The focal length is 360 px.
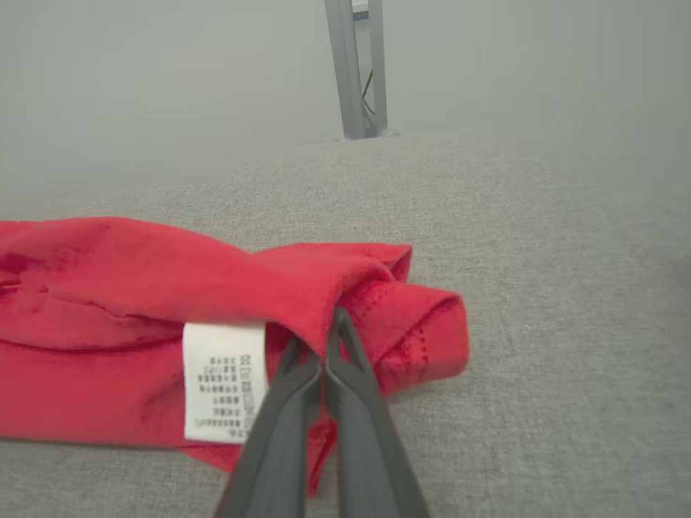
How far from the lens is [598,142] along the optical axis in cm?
24.3

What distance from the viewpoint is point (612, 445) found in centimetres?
10.5

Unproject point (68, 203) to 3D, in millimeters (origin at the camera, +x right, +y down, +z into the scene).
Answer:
(-235, -47, 287)

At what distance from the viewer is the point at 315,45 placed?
506mm

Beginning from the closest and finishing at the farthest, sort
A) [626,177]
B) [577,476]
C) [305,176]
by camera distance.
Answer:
1. [577,476]
2. [626,177]
3. [305,176]

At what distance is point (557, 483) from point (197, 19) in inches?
23.88

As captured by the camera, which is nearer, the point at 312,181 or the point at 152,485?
the point at 152,485

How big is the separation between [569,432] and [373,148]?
0.23 meters

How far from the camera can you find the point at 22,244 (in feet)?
0.45

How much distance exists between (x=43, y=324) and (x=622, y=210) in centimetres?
26.9

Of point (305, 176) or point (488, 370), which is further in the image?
point (305, 176)

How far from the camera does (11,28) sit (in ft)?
1.60

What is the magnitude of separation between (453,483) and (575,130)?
254 millimetres

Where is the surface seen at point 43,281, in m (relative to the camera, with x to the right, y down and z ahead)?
(-0.127, 0.009, 0.138)

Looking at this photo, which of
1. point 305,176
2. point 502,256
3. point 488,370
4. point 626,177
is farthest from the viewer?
point 305,176

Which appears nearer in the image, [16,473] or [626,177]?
[16,473]

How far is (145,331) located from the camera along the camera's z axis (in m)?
0.12

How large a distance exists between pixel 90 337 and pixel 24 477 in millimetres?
58

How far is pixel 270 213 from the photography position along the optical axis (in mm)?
221

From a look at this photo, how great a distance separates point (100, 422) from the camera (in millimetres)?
112

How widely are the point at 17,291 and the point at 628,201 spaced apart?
0.30 meters

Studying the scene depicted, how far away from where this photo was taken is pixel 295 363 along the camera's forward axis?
8.1 cm

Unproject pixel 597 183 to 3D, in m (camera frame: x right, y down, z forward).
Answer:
(0.137, -0.041, 0.206)
